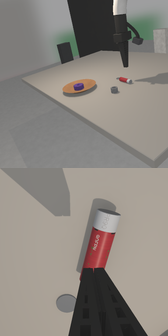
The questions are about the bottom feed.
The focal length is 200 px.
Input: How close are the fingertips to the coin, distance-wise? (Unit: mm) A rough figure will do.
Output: 104 millimetres
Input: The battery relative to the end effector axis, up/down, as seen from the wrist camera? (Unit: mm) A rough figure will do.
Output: up by 9 millimetres
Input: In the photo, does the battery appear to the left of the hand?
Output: nope
